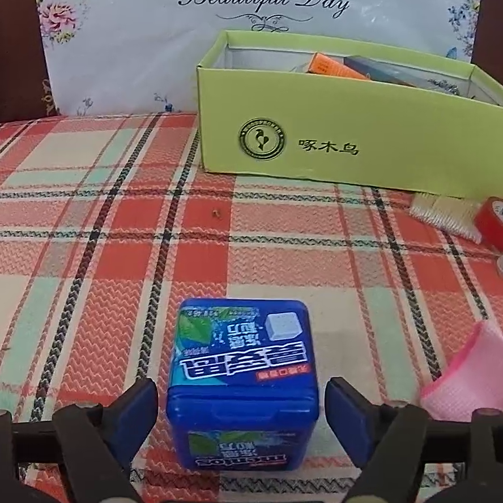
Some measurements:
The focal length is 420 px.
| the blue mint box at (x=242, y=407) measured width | 4.8 centimetres |
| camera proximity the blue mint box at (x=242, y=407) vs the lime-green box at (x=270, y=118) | the blue mint box |
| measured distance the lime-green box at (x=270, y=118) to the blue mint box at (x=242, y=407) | 22.5 centimetres |
